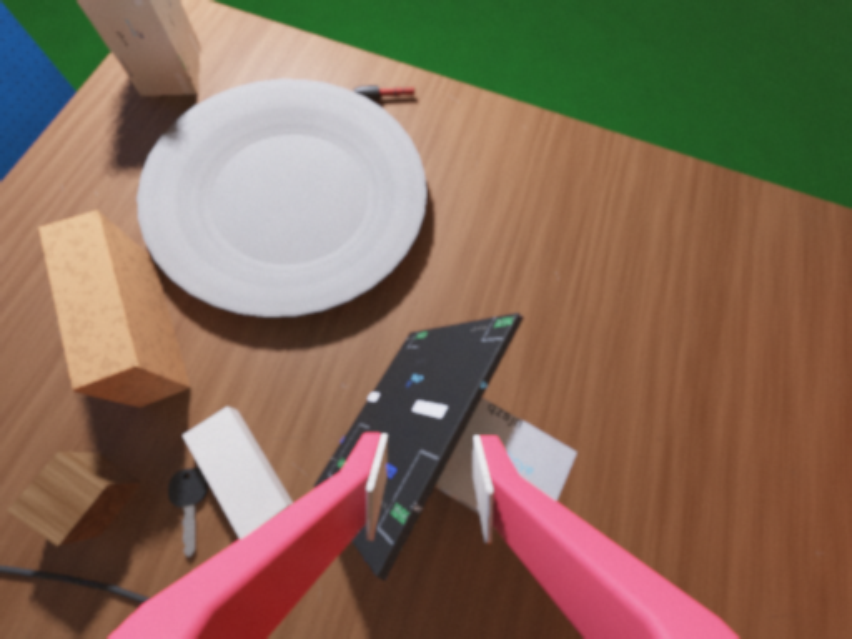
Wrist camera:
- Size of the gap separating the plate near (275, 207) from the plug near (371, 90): 1.1 cm
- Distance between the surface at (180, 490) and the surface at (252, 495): 4.6 cm
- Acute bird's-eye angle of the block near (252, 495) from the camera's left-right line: 54 deg
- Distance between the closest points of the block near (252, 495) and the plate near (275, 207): 5.8 cm
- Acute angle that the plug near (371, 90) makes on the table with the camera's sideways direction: 8 deg
